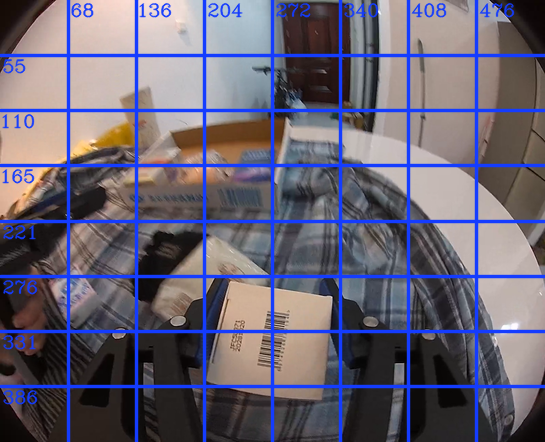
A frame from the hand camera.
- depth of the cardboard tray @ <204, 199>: 23.5 cm
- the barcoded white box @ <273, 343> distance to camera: 8.1 cm
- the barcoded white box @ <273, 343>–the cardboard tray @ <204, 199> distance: 19.2 cm
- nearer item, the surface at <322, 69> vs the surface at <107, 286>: the surface at <107, 286>
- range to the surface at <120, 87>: 59.9 cm
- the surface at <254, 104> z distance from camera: 217.0 cm
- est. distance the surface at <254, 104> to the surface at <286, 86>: 43.3 cm
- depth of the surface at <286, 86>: 199.4 cm
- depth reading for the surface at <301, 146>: 35.7 cm
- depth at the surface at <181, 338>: 6.6 cm
